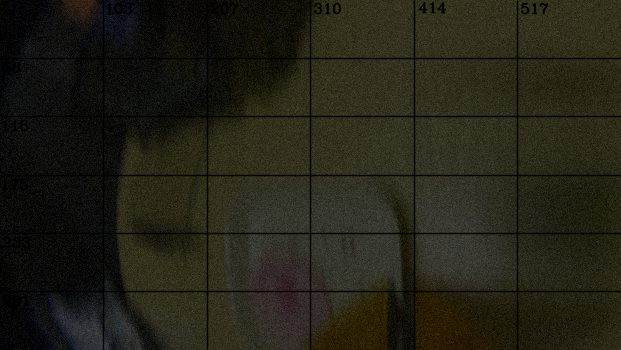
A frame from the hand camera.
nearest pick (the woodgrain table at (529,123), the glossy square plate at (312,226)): The woodgrain table
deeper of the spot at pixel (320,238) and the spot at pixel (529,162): The spot at pixel (320,238)
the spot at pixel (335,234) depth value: 0.16 metres
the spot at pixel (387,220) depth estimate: 0.14 metres
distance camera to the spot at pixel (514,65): 0.12 metres
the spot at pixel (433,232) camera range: 0.13 metres
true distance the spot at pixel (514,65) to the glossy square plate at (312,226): 0.17 metres
